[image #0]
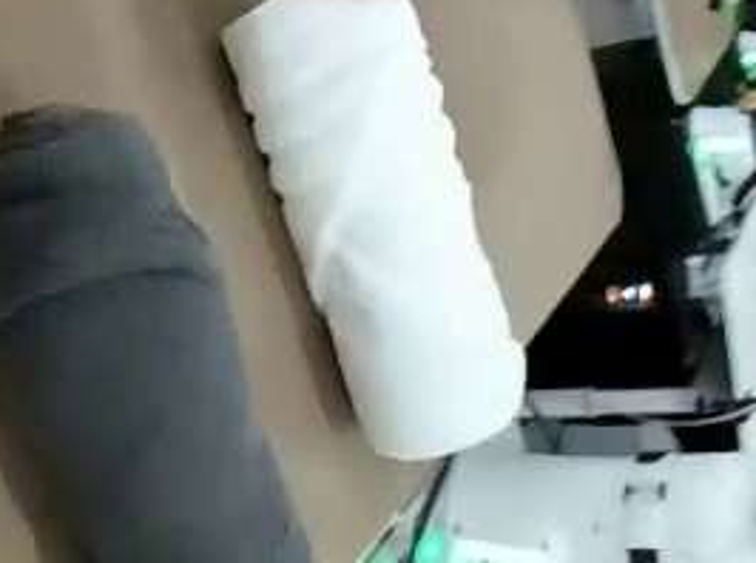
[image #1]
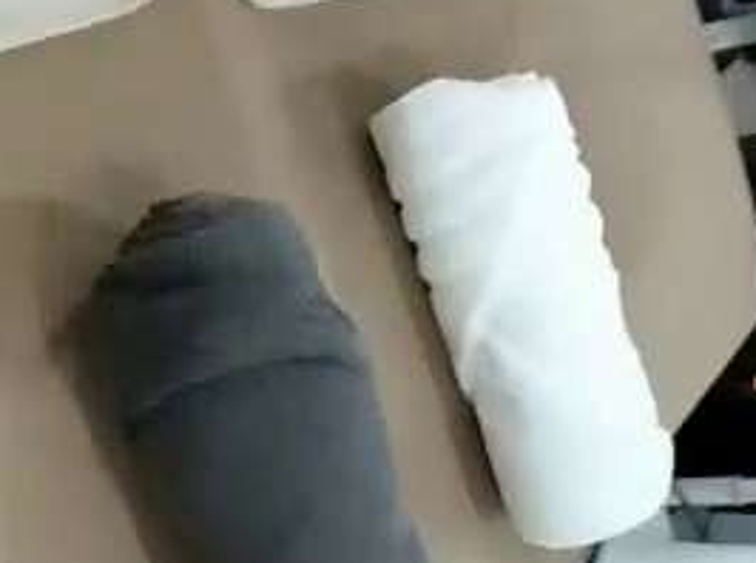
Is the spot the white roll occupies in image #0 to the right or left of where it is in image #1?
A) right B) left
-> B) left
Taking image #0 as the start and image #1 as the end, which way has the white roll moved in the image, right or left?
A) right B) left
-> A) right
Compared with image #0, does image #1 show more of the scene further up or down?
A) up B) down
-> A) up
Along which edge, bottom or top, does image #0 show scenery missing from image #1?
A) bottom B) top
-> A) bottom
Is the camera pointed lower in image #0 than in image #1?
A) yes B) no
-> A) yes
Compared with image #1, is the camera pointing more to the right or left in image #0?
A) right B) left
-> A) right
